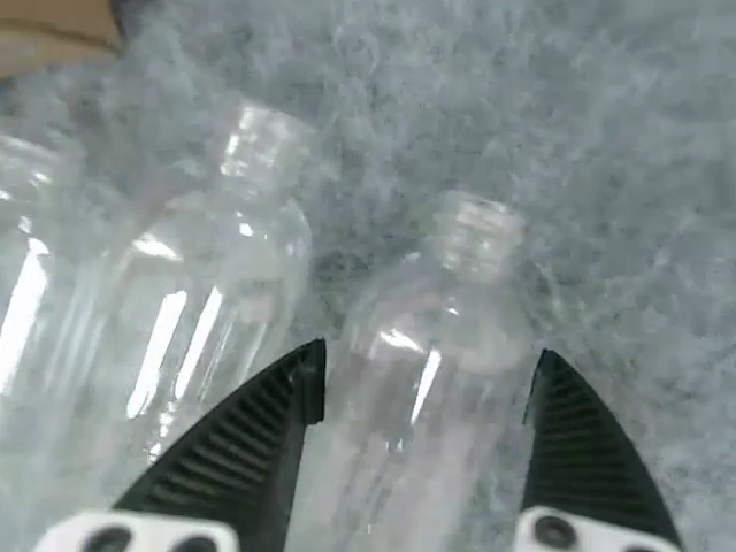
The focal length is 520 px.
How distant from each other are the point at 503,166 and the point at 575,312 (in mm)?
44

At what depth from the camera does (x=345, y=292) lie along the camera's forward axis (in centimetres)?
13.5

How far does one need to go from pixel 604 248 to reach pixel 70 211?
0.439 feet

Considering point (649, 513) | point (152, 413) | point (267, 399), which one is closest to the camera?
point (649, 513)

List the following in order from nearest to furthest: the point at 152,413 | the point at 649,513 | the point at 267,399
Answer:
1. the point at 649,513
2. the point at 267,399
3. the point at 152,413

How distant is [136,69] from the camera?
11.8 cm

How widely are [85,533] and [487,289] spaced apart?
99mm

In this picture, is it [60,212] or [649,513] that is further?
[60,212]

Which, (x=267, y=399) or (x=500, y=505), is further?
(x=500, y=505)

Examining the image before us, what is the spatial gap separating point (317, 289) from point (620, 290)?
0.079m

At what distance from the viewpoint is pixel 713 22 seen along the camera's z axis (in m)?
0.118

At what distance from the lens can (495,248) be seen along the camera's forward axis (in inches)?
5.20

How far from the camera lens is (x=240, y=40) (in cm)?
11.7

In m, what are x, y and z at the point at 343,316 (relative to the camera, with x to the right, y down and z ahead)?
(-0.009, 0.010, 0.137)

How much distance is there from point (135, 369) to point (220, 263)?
40 mm

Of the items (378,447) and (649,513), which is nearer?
(649,513)

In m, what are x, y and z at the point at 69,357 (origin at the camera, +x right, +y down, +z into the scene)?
(-0.084, 0.022, 0.142)

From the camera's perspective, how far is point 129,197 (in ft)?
0.418

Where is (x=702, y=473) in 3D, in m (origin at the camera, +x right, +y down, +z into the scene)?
(0.097, 0.059, 0.155)

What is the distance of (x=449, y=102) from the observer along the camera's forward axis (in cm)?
12.1

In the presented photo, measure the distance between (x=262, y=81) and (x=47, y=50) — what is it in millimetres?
46

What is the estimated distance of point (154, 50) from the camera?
11.7 cm

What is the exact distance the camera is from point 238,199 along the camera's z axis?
12.8 centimetres
